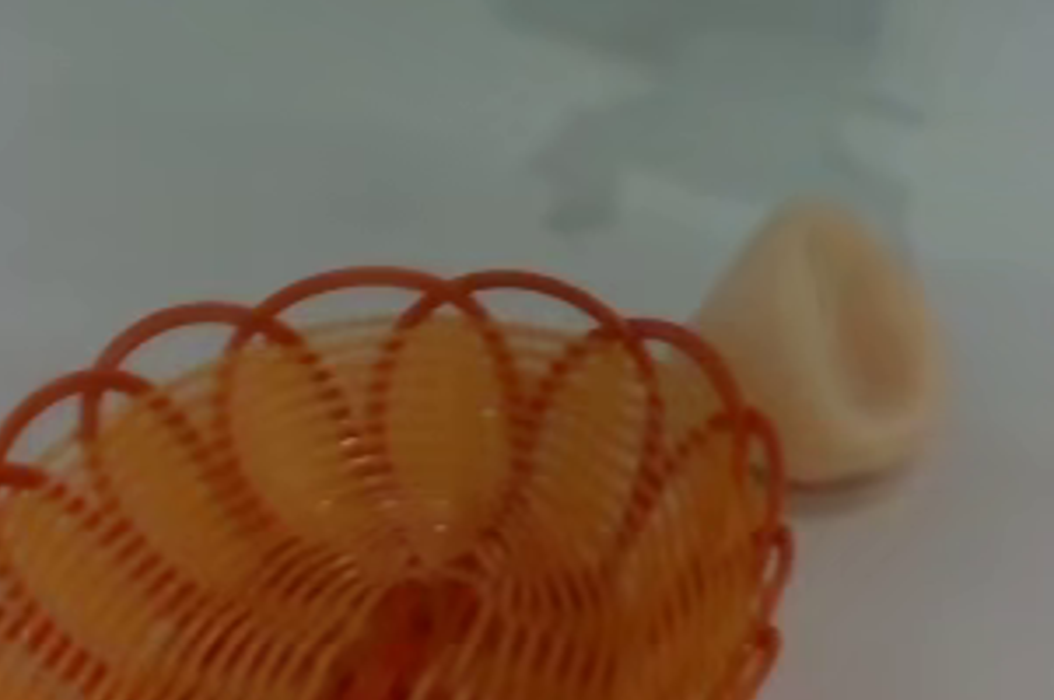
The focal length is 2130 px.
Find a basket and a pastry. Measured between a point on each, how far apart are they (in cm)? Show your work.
Basket: pixel (323, 586), depth ≈ 37.3 cm
Pastry: pixel (828, 337), depth ≈ 41.7 cm
Offset in the image plane ≈ 10.3 cm
Depth offset = 41.7 - 37.3 = 4.4 cm
Total distance = sqrt(offset in the image plane^2 + depth offset^2) = sqrt(10.3^2 + 4.4^2) = 11.2 cm
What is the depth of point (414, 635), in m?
0.361
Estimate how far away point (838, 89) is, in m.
0.593
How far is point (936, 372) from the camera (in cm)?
42.6
